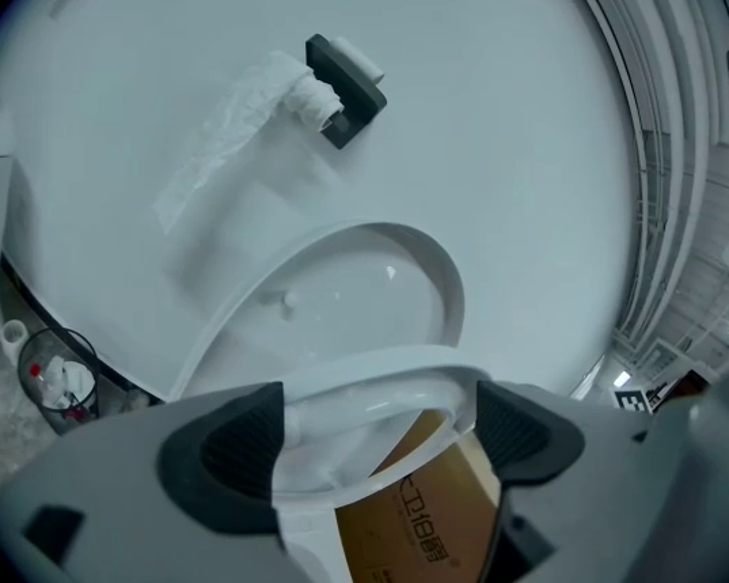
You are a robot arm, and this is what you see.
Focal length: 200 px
Pick the nearer of the spot at pixel column 321, row 347 and the spot at pixel column 315, row 203. the spot at pixel column 321, row 347
I want to know how far the spot at pixel column 477, row 110 is from the camera. Report lengths in centimeters. A rough figure will do. approx. 35 cm
Distance of the spot at pixel column 217, row 344 from the lens (centimeters)? A rough figure will do. approx. 20 cm
Which object, the spot at pixel column 372, row 113 or the spot at pixel column 326, row 175, has more distance to the camera? the spot at pixel column 326, row 175
Range to the spot at pixel column 220, row 208 (centimeters)? A rough figure will do. approx. 35 cm
From the spot at pixel column 372, row 113, how far is the spot at pixel column 220, row 208 (centimeters)? A rough figure will do. approx. 33 cm
